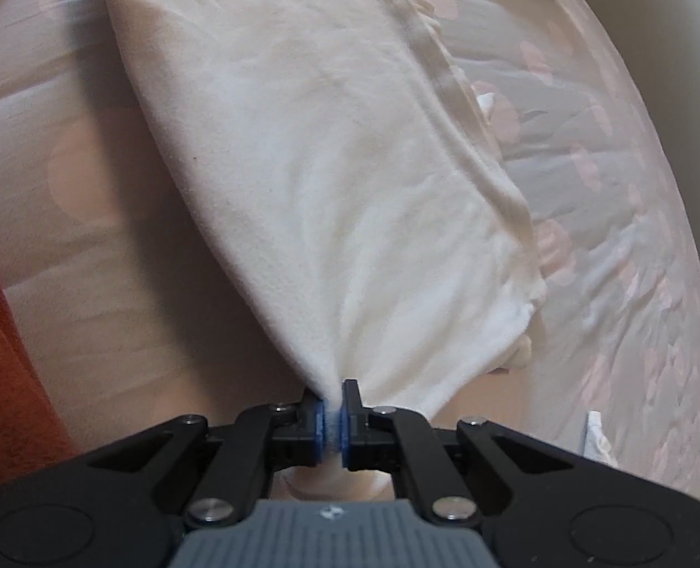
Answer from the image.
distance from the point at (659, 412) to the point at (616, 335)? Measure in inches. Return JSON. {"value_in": 8.6}
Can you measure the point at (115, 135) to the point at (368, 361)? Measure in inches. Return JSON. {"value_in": 6.9}
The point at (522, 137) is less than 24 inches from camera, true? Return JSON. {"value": true}
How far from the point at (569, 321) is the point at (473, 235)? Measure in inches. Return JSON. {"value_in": 6.8}
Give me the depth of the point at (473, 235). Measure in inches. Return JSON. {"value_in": 10.5}
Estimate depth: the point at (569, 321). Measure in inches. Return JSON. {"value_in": 14.1}
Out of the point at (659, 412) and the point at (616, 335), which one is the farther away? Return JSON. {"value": "point at (659, 412)"}
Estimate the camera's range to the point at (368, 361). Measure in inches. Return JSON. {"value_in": 7.7}
